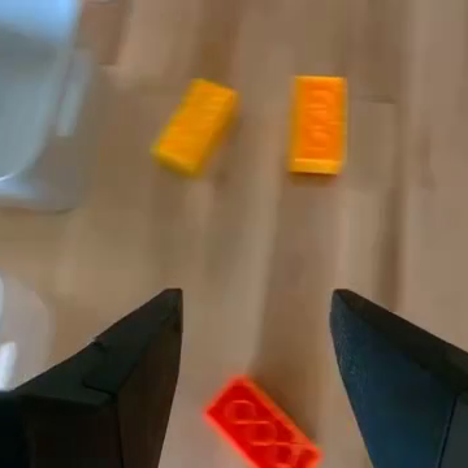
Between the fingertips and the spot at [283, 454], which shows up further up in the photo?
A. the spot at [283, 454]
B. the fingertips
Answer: B
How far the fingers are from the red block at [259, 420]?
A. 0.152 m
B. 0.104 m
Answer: A
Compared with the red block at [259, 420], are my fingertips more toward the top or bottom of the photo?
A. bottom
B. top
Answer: B
